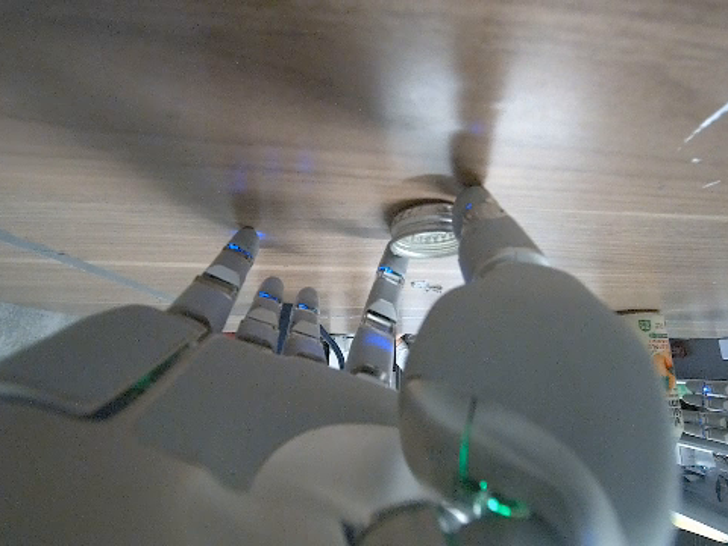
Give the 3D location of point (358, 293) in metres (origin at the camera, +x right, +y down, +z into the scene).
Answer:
(-0.005, 0.020, 0.343)

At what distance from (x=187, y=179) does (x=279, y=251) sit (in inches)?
3.43

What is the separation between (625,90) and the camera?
9.1 cm

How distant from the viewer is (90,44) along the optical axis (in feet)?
0.275

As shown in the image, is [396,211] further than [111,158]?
Yes

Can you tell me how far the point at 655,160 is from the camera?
0.392 ft

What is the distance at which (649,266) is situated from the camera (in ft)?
0.790

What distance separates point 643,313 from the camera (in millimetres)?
412

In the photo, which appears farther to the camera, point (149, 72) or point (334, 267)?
point (334, 267)

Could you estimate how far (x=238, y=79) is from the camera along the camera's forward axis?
9.2 cm

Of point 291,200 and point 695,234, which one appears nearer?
point 291,200

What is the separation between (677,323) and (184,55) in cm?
73.2

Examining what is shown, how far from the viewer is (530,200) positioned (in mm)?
151

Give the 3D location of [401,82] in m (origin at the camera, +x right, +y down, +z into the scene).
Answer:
(0.010, -0.047, 0.091)

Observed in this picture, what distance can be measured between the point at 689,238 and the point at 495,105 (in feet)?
0.582

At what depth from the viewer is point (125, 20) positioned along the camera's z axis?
0.078 metres

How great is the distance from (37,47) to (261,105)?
0.052m

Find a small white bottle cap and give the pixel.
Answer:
(423, 235)
